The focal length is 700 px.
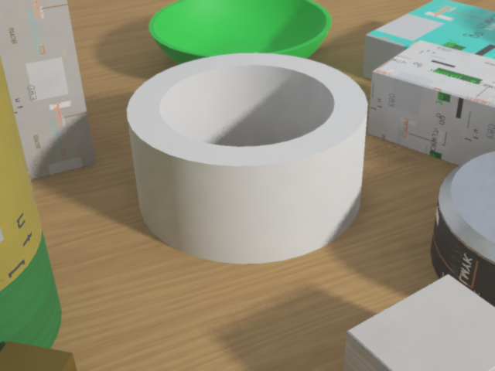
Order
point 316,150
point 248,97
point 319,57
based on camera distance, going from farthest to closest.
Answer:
point 319,57
point 248,97
point 316,150

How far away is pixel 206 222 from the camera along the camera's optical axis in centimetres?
28.2

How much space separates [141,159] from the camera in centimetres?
29.0

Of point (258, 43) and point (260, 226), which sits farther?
point (258, 43)

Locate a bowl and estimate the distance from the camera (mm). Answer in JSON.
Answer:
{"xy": [239, 28], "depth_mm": 480}

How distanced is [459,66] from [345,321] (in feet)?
0.525

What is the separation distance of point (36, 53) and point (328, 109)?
13.4 centimetres

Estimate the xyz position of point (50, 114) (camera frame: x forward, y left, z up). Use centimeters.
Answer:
(33.2, 9.3, 3.4)

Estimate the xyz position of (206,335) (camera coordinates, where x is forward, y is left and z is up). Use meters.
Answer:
(0.258, 0.015, -0.055)

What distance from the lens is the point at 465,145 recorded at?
33.8cm

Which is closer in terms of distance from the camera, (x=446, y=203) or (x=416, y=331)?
(x=416, y=331)

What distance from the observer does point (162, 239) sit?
0.996ft

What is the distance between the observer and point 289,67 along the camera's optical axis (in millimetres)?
334

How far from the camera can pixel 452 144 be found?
343mm

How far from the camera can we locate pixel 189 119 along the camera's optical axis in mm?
339

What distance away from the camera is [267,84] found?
1.121 feet

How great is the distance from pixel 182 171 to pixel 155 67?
196mm

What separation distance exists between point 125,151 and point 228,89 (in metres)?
0.066
